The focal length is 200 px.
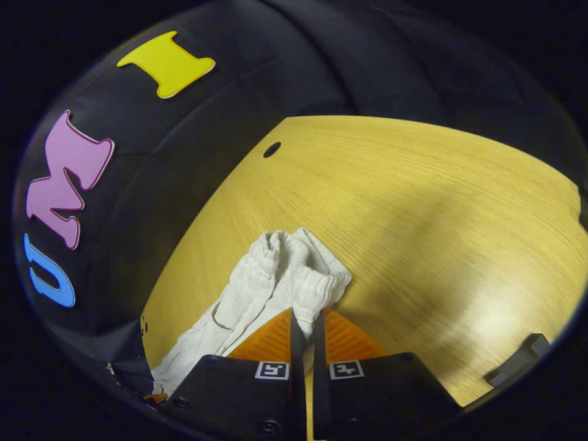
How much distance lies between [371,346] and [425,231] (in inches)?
4.23

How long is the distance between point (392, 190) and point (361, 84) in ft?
1.678

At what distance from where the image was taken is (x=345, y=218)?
0.620 ft

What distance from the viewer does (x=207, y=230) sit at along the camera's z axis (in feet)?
1.305

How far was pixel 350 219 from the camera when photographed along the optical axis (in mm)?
184

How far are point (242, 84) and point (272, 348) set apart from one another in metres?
0.568

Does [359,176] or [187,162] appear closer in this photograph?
[359,176]

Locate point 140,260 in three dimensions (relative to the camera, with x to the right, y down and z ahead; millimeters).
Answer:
(-478, 134, 456)

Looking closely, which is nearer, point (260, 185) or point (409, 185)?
point (409, 185)

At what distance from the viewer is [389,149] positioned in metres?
0.200

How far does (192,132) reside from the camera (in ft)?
1.260

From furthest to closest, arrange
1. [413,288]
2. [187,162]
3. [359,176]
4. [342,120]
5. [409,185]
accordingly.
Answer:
1. [187,162]
2. [342,120]
3. [359,176]
4. [409,185]
5. [413,288]

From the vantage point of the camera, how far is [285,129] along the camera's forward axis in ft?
1.495

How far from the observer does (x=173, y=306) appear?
1.126ft

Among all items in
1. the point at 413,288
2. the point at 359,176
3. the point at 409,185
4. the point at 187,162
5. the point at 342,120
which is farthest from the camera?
the point at 187,162

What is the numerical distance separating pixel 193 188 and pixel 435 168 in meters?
0.522

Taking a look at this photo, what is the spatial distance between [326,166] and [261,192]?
126 mm

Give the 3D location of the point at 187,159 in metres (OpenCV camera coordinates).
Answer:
(-0.269, -0.173, 0.417)

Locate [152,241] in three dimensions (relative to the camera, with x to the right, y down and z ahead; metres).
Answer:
(-0.414, 0.066, 0.462)

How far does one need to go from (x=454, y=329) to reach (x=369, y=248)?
104 millimetres

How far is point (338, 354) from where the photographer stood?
0.068m

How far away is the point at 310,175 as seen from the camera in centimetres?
26.9

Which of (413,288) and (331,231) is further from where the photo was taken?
(331,231)
